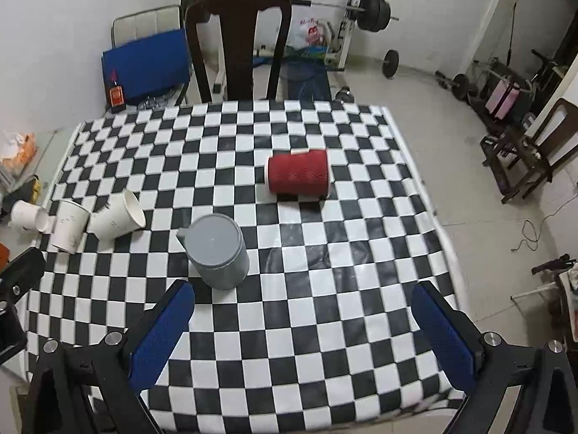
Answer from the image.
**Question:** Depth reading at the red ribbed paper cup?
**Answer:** approx. 0.425 m

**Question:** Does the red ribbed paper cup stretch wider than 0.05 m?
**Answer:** yep

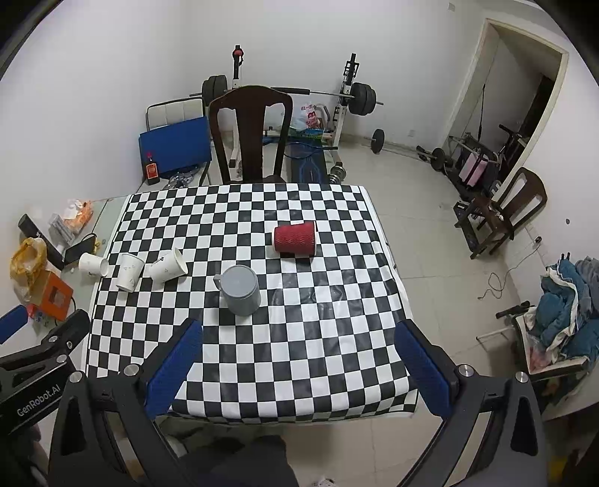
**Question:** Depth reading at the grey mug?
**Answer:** approx. 0.440 m

